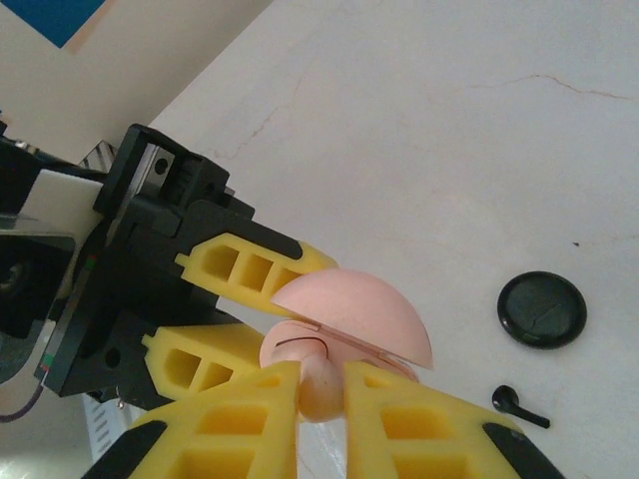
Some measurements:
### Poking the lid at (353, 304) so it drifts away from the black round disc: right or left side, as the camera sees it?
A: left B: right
B

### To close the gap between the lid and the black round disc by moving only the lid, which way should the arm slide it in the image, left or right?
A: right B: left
A

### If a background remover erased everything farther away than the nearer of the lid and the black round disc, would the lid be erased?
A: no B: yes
A

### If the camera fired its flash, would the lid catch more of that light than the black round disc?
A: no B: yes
B

